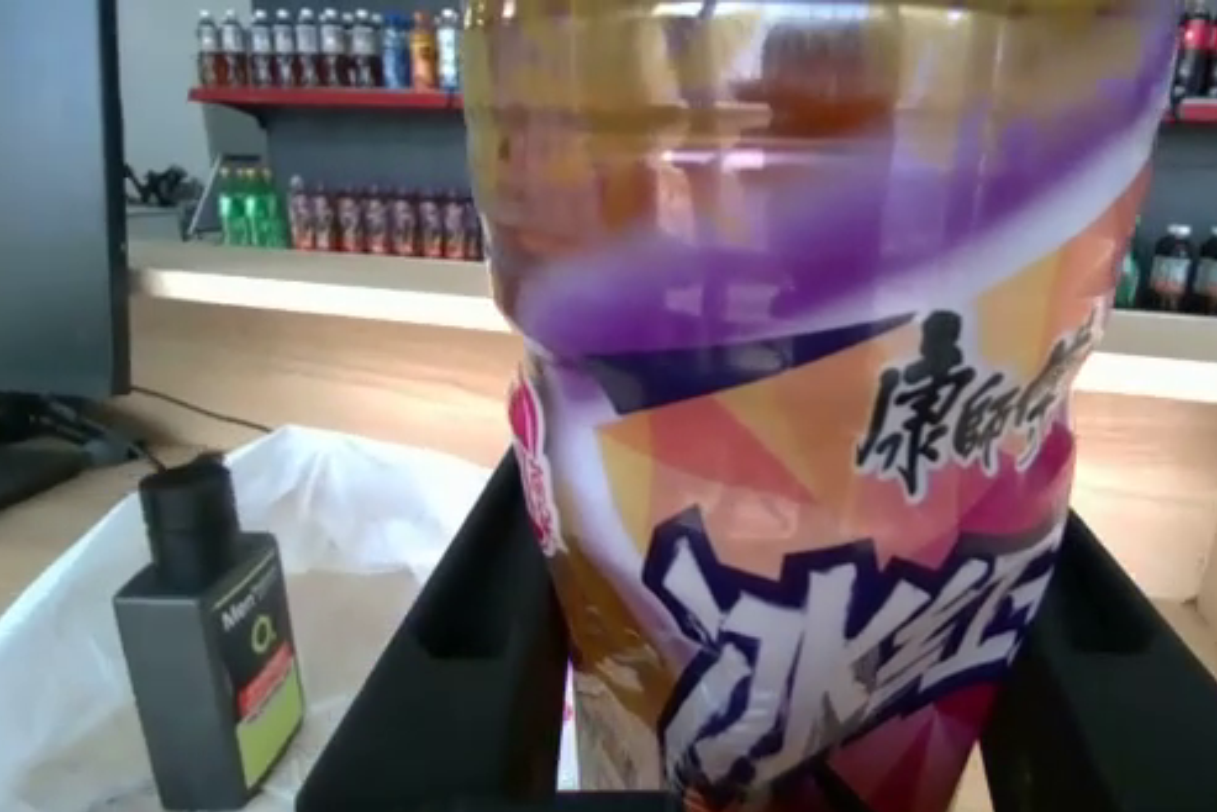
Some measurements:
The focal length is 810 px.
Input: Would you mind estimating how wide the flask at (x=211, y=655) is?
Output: The true width of the flask at (x=211, y=655) is 2.6 inches.
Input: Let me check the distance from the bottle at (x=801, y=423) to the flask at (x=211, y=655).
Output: Taking depth into account, the bottle at (x=801, y=423) and the flask at (x=211, y=655) are 12.5 inches apart.
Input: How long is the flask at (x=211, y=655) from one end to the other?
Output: Taking its longest dimension, the flask at (x=211, y=655) measures about 5.5 inches.
